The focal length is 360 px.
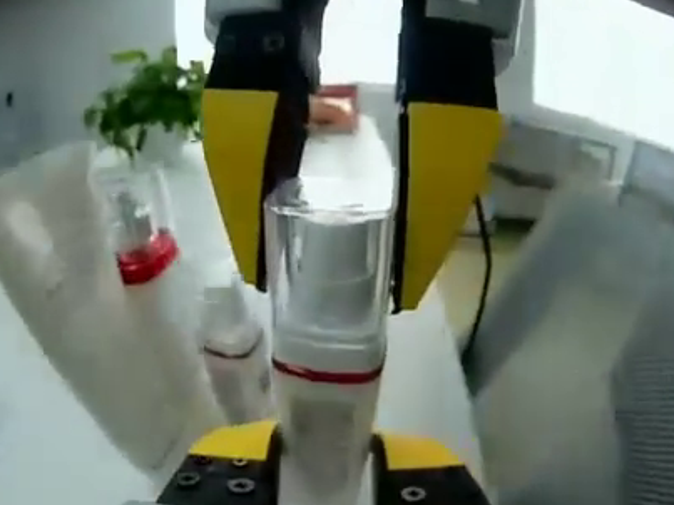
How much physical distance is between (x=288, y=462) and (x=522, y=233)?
2.603 meters

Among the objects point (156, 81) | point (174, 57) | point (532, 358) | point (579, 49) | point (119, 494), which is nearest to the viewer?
point (119, 494)

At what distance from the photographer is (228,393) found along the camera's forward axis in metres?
0.171

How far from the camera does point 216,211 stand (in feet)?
1.815

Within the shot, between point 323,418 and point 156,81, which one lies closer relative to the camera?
point 323,418

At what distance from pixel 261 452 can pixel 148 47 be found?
272.2cm

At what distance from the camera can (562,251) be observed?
0.219 meters

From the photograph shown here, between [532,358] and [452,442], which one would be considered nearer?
[452,442]

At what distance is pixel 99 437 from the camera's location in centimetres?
18.1

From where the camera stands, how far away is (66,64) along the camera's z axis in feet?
6.144

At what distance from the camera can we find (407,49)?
2.75 inches

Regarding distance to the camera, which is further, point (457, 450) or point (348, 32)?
point (348, 32)

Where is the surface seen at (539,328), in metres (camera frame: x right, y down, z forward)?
(0.148, 0.053, 0.225)

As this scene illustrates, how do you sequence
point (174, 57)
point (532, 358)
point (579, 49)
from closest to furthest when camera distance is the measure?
point (532, 358)
point (174, 57)
point (579, 49)

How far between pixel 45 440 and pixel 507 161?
2431mm

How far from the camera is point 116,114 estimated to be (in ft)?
2.404

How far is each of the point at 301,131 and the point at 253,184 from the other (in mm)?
24

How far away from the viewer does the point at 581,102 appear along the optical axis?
2045 millimetres

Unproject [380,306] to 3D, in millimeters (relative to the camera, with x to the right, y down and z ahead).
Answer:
(10, 12, 78)

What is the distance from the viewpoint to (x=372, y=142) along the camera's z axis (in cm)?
104.4

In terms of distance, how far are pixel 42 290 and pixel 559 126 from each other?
2656 mm

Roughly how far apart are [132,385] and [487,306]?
260mm

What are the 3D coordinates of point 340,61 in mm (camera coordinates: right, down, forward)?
(34, -1246, 2078)
